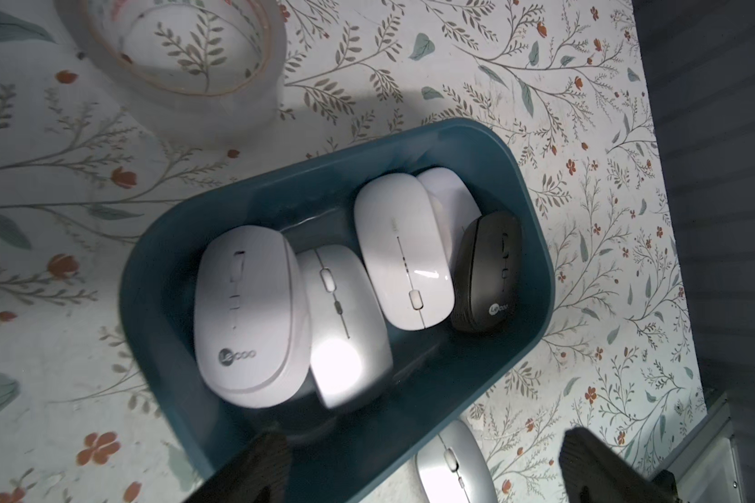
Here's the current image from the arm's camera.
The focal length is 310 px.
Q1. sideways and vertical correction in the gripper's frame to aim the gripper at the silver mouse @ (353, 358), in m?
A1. left 0.044, down 0.052

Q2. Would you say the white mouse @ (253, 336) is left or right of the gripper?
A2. left

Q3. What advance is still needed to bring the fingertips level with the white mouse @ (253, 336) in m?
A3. 0.066

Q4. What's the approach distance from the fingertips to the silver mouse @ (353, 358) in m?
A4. 0.093

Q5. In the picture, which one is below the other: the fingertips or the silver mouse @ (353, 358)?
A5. the fingertips

